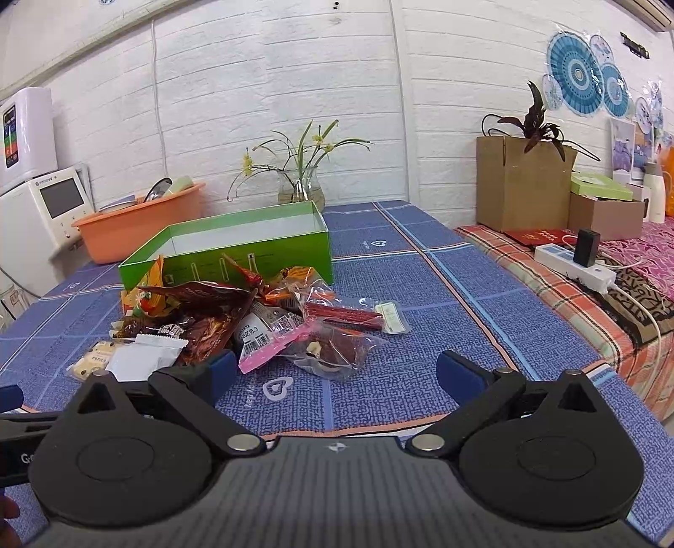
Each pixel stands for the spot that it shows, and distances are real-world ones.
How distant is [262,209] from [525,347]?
1.531ft

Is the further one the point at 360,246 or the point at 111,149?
the point at 111,149

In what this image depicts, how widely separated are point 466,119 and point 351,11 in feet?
1.461

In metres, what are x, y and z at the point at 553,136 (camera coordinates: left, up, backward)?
(-0.628, 0.401, -0.694)

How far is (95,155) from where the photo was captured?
2.306ft

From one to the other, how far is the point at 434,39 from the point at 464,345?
832mm

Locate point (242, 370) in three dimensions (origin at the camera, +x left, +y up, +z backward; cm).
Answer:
(7.4, -7.4, -22.7)

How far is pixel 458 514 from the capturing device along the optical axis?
0.118ft

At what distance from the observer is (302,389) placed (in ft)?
0.755

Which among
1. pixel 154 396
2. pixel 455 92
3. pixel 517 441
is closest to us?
pixel 517 441

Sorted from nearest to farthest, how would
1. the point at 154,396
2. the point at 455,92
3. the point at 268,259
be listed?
the point at 154,396
the point at 268,259
the point at 455,92

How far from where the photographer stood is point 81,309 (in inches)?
15.29

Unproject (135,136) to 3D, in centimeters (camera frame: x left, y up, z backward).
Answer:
(58.7, 39.5, -70.4)

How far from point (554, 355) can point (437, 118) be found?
0.737 meters

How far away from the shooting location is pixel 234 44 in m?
0.636

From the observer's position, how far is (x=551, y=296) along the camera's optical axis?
456 mm

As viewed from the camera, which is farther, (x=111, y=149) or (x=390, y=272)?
(x=111, y=149)

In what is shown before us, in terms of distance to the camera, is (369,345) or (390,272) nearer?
(369,345)

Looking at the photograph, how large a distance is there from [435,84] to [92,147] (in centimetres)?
103.2

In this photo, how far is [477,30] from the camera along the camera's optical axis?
2.121 ft

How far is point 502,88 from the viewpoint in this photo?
28.48 inches

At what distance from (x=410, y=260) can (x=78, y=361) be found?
17.73 inches

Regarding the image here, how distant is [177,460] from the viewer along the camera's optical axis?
0.045 metres
